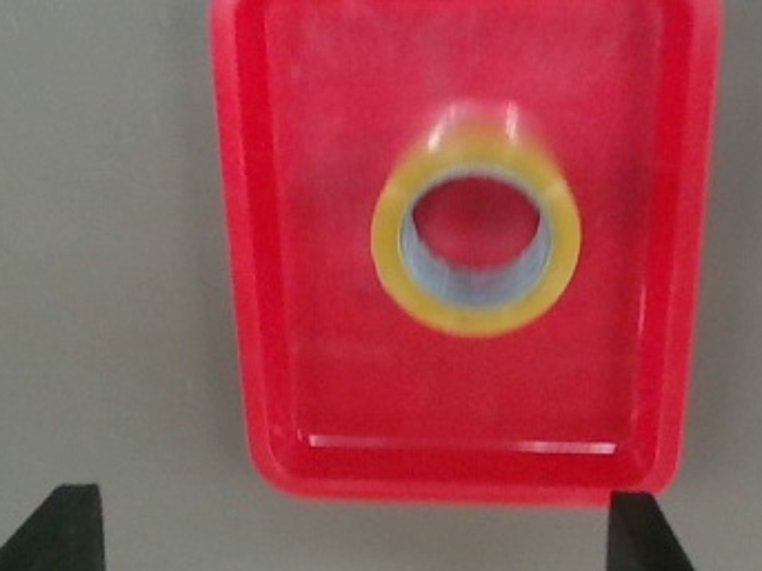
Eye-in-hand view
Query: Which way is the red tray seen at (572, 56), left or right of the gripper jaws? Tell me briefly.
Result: Going by the photo, right.
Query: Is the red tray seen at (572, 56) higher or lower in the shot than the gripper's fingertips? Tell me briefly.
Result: In the shot, the red tray seen at (572, 56) appears higher than the gripper's fingertips.
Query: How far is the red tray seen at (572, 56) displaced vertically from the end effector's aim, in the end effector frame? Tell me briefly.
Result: Estimate: 101 millimeters up.
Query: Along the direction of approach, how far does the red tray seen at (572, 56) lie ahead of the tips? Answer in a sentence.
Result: That'd be 322 millimeters.
